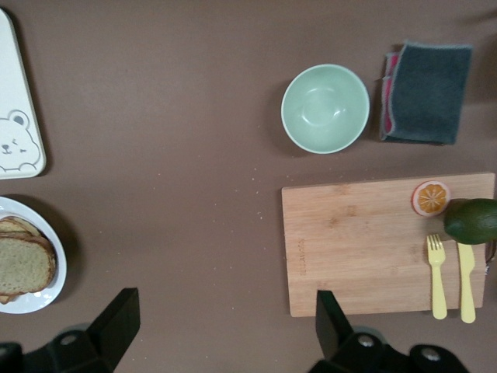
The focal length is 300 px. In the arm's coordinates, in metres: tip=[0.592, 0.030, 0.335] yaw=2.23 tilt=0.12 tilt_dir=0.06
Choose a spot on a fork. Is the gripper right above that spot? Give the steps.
Fork: pixel (436, 248)
Where the gripper would land: (255, 179)
Error right in the image ≈ 0.290 m
Error up in the image ≈ -0.109 m
Image right, in the arm's axes = (cos(yaw), sin(yaw)) = (cos(2.23), sin(2.23)) = (-0.612, 0.790)
Image up, in the arm's axes = (-sin(yaw), cos(yaw)) = (-0.790, -0.612)
Move = error right · image right + error up · image up = 0.290 · (-0.612, 0.790) + (-0.109) · (-0.790, -0.612) = (-0.091, 0.296) m
Goal = tip + move = (0.592, 0.030) + (-0.091, 0.296) = (0.501, 0.326) m
Length of the move = √((-0.091)² + 0.296²) = 0.310 m
Lined up (within 0.02 m)? 0.310 ≥ 0.02, so no
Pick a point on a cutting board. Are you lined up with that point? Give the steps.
Cutting board: pixel (356, 235)
Where the gripper would land: (255, 179)
Error right in the image ≈ 0.164 m
Error up in the image ≈ -0.090 m
Image right, in the arm's axes = (cos(yaw), sin(yaw)) = (cos(2.23), sin(2.23)) = (-0.612, 0.790)
Image up, in the arm's axes = (-sin(yaw), cos(yaw)) = (-0.790, -0.612)
Move = error right · image right + error up · image up = 0.164 · (-0.612, 0.790) + (-0.090) · (-0.790, -0.612) = (-0.029, 0.185) m
Goal = tip + move = (0.592, 0.030) + (-0.029, 0.185) = (0.563, 0.215) m
Length of the move = √((-0.029)² + 0.185²) = 0.187 m
Lined up (within 0.02 m)? 0.187 ≥ 0.02, so no
